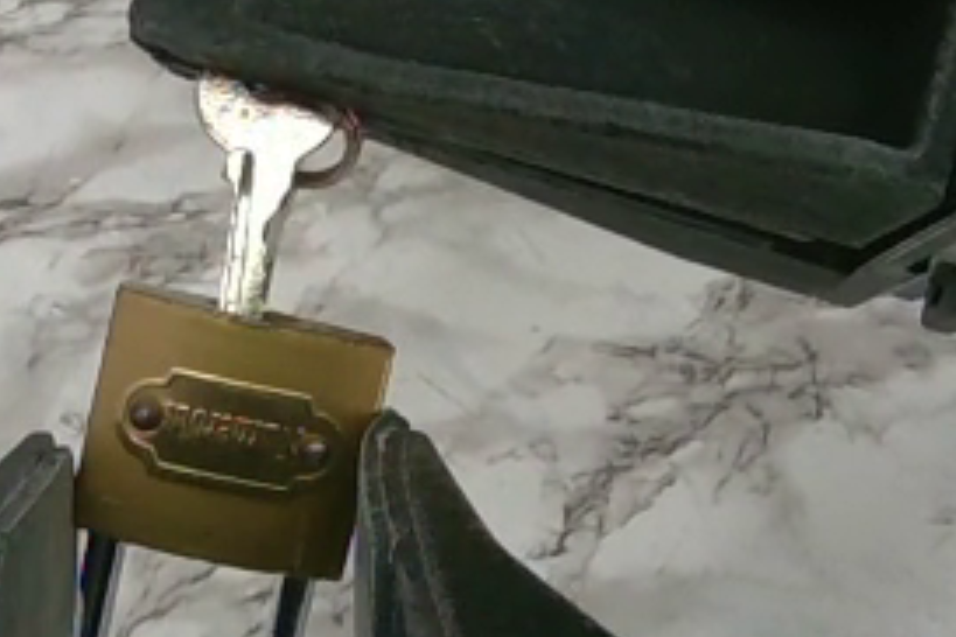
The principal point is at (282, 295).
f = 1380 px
**Question:** Where in 3D space is the silver key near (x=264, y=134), relative to the camera? Use the camera axes x right, y down, z forward and give the answer in m.
**Answer:** (-0.002, -0.017, 0.148)

**Question:** Where in 3D space is the larger brass padlock, relative to the camera? Use the camera axes x right, y down, z forward and give the answer in m.
**Answer:** (-0.006, 0.012, 0.138)

